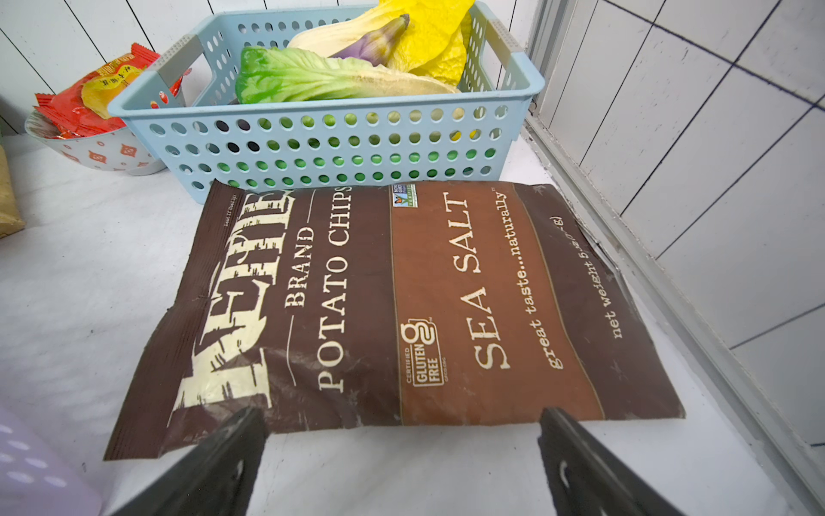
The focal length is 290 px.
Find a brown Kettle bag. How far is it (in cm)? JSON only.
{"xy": [379, 304], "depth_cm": 16.3}
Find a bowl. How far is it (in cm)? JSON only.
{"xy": [102, 155], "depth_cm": 23.5}
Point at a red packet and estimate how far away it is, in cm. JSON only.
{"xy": [89, 94], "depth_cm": 25.6}
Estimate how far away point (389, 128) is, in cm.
20.4
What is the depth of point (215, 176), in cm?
22.9
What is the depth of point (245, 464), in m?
0.084
